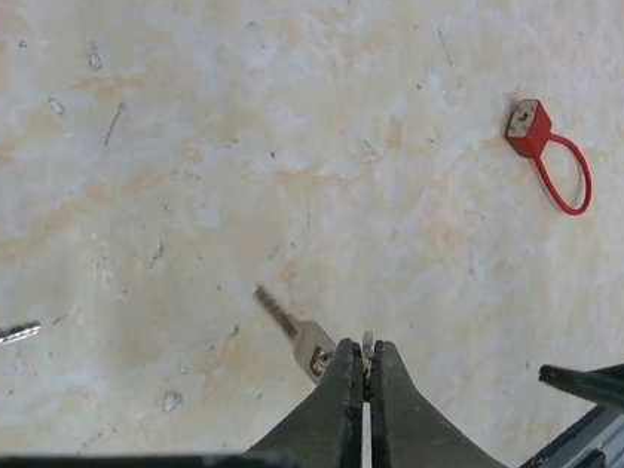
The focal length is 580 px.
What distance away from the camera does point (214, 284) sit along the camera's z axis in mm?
274

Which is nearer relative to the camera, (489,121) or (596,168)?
(489,121)

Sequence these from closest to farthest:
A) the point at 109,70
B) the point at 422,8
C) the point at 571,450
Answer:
the point at 109,70 → the point at 422,8 → the point at 571,450

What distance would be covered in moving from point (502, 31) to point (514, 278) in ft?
0.606

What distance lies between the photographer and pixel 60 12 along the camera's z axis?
0.759 ft

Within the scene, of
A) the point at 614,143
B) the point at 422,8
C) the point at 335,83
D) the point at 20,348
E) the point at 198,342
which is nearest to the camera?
the point at 20,348

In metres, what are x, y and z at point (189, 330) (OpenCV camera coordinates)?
(-0.055, 0.044, 0.266)

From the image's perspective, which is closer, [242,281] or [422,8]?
[242,281]

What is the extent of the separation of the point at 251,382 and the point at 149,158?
4.60 inches

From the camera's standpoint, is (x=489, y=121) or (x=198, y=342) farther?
(x=489, y=121)

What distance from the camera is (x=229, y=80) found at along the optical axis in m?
0.278

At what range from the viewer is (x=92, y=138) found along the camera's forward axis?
0.239 m

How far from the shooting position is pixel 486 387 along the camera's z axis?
0.424 m

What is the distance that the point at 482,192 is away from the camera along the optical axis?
412mm

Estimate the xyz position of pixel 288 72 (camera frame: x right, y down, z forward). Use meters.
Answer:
(-0.011, -0.081, 0.300)

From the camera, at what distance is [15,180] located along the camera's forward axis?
221 millimetres

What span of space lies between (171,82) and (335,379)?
0.184 meters

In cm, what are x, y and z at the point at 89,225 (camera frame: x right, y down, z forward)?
(-8.7, -0.3, 23.8)

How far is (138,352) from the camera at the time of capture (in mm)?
251

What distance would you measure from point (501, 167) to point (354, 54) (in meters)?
0.162

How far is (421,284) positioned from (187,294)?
164mm

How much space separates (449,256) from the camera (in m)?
0.390

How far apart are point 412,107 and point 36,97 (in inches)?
8.38
